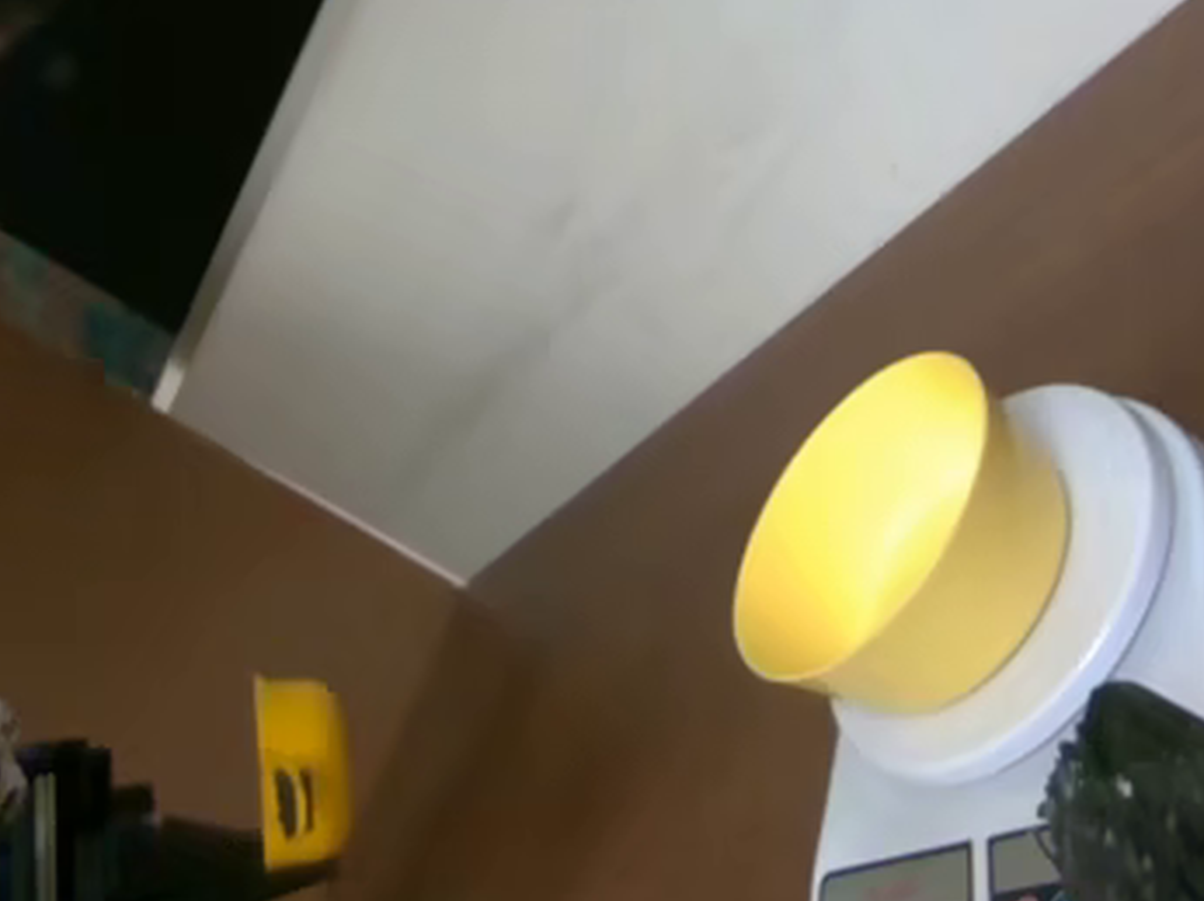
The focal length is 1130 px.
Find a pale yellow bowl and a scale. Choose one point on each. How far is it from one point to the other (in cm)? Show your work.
Pale yellow bowl: at (962, 554), depth ≈ 30.7 cm
Scale: at (934, 867), depth ≈ 32.7 cm
Difference across the image ≈ 9.6 cm
Depth difference = 32.7 − 30.7 = 2.0 cm
Total distance = √(difference across the image² + depth difference²) = √(9.6² + 2.0²) = 9.8 cm
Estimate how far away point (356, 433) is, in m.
1.076
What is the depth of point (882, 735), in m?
0.360
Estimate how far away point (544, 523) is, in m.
1.030
